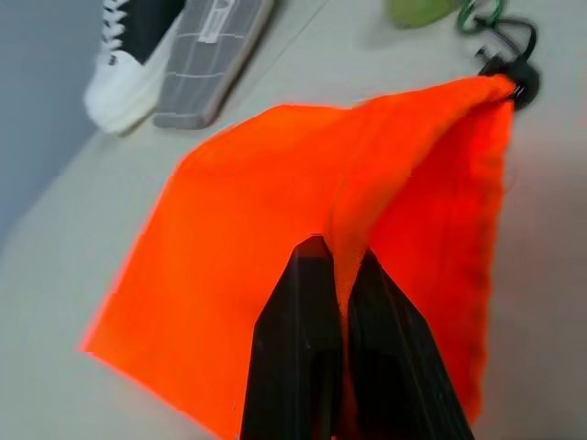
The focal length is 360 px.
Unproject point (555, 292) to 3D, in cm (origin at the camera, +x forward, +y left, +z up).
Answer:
(9.4, -6.9, -1.9)

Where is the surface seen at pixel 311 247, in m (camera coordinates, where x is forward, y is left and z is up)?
(0.076, -0.004, -0.005)

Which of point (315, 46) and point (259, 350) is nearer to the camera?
point (259, 350)

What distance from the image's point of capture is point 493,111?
12.1 centimetres

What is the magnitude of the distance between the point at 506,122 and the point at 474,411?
9.0cm

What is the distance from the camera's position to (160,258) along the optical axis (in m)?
0.20

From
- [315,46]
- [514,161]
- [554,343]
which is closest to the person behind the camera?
[554,343]

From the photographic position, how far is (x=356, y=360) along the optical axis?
0.06 metres

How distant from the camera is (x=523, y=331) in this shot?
3.70 inches

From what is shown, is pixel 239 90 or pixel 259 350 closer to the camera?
pixel 259 350

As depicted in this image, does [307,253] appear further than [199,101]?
No

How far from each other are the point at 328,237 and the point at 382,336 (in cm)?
2.4

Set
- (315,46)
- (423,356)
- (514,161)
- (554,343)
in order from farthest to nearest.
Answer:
(315,46) → (514,161) → (554,343) → (423,356)

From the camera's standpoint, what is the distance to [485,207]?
113mm

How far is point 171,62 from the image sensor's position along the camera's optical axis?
0.35m

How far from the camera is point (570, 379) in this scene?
84 mm

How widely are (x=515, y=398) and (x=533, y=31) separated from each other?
135mm

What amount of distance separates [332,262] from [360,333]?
0.051 ft

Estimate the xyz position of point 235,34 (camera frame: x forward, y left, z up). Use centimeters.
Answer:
(31.2, 5.0, 16.3)

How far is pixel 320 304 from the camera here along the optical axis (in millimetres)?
65

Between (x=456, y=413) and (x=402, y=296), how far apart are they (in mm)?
21

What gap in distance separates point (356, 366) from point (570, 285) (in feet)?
0.22

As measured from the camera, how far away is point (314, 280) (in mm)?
69
